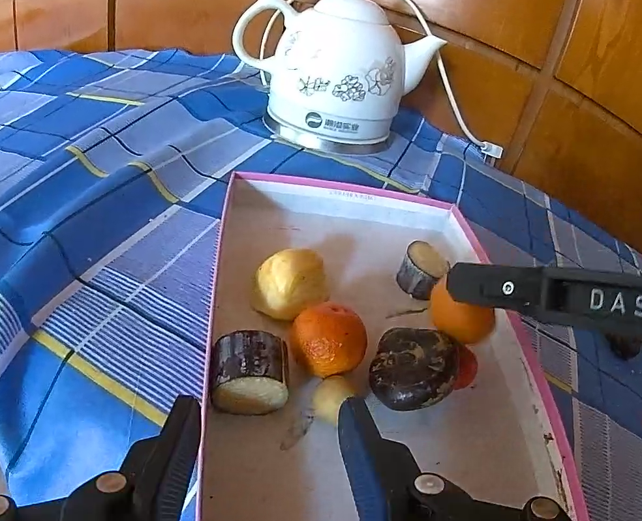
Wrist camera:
camera depth of point (x=121, y=195) (inches): 10
farther from viewpoint point (x=291, y=100) vs point (x=42, y=437): point (x=291, y=100)
point (x=229, y=105) distance from viewpoint (inches): 18
point (x=121, y=195) / point (x=291, y=100) distance (inches): 9
point (x=295, y=231)/point (x=526, y=191) closer to camera: point (x=295, y=231)
point (x=237, y=66) depth from viewpoint (inches): 24
